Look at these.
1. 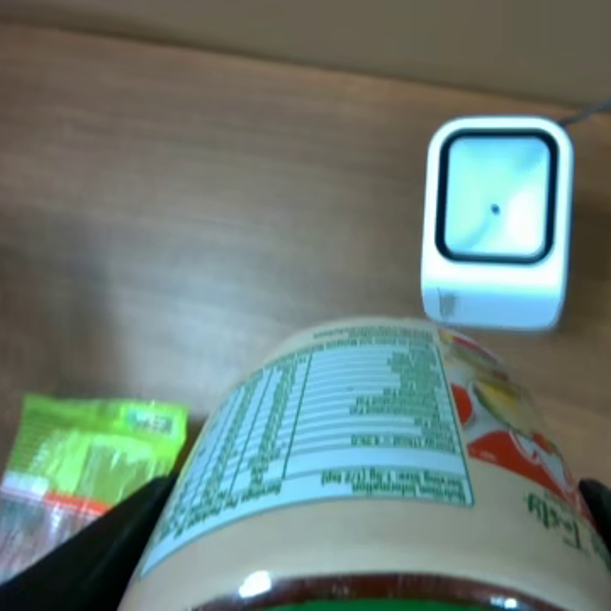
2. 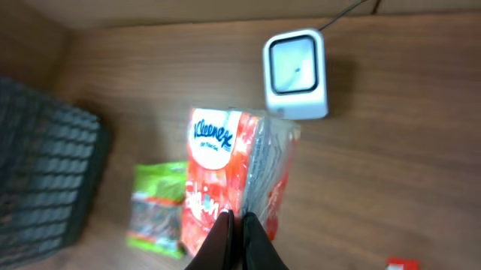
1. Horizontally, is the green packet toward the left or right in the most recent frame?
Left.
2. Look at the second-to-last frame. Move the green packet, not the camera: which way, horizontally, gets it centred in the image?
Right.
